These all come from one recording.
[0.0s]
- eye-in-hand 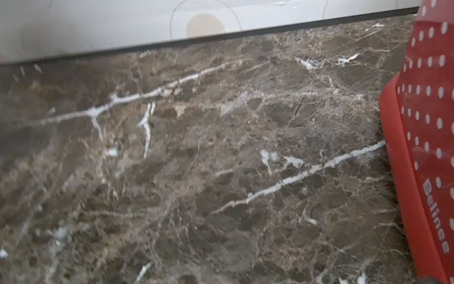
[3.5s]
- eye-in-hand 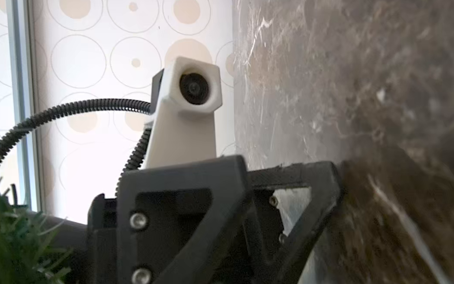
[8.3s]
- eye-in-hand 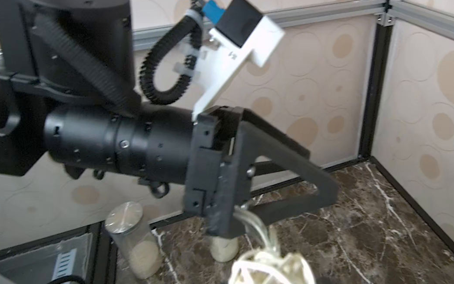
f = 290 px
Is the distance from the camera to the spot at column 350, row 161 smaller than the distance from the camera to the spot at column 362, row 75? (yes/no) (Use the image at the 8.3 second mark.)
no

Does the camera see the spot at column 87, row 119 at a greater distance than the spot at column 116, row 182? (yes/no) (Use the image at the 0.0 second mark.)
yes

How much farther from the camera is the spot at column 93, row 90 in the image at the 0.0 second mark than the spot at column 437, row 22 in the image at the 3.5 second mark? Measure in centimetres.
33.4 cm

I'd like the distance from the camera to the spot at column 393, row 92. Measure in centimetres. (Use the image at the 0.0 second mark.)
23.8 cm

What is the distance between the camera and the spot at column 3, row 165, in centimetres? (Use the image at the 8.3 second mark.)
22.1 cm

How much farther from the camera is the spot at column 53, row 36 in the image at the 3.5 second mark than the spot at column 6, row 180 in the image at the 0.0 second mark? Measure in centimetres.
31.6 cm

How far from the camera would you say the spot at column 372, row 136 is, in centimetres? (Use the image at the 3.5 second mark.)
8.9 cm

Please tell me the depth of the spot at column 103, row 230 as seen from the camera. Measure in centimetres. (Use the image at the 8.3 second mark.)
79.2 cm

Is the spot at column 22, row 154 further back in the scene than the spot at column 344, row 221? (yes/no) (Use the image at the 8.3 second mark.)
no

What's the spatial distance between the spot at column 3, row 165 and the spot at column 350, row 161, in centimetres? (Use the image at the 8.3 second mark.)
87.9 cm

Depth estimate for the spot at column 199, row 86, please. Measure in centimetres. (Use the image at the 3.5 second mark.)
19.1 cm

